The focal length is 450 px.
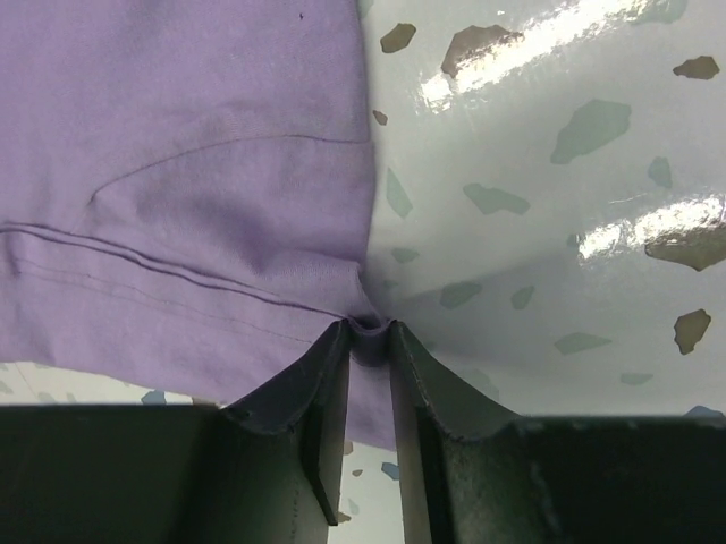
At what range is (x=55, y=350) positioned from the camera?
20.6 cm

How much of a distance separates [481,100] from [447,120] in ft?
0.03

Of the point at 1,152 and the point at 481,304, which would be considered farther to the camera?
the point at 1,152

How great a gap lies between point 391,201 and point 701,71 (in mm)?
82

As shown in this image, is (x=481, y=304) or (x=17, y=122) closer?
(x=481, y=304)

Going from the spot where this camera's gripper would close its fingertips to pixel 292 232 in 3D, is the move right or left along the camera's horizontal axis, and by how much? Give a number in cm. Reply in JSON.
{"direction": "left", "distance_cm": 2.5}

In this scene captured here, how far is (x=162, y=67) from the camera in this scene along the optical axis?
0.469ft

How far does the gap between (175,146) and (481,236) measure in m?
0.10

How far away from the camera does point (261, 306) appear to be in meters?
0.16

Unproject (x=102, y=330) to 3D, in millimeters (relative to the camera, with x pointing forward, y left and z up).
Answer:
(192, 117, -22)

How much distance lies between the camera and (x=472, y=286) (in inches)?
5.43

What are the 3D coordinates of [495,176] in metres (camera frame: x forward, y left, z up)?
(0.125, -0.035, 0.029)

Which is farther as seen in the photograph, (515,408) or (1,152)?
(1,152)

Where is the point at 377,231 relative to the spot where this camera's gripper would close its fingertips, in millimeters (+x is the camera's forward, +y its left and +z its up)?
(-7, -3, 33)

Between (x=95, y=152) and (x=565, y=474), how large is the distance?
0.18 metres

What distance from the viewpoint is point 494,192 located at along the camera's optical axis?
0.13 meters

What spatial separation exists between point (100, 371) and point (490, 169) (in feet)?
0.62

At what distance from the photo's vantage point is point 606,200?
0.12 metres

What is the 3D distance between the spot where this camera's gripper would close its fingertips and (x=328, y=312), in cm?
1.5

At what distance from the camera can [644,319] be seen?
12.4 cm

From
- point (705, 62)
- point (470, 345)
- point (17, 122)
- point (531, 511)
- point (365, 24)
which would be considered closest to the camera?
point (531, 511)

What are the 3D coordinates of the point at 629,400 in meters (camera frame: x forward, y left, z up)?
(0.133, -0.077, -0.037)

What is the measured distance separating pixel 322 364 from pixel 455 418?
4.0cm

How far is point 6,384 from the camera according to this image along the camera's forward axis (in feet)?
0.80

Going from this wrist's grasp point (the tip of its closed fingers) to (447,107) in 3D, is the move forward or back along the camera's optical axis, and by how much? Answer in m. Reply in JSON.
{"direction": "back", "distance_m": 0.026}

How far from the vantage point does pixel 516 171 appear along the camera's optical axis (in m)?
0.12

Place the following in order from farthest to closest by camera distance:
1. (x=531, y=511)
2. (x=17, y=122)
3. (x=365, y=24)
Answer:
1. (x=17, y=122)
2. (x=365, y=24)
3. (x=531, y=511)
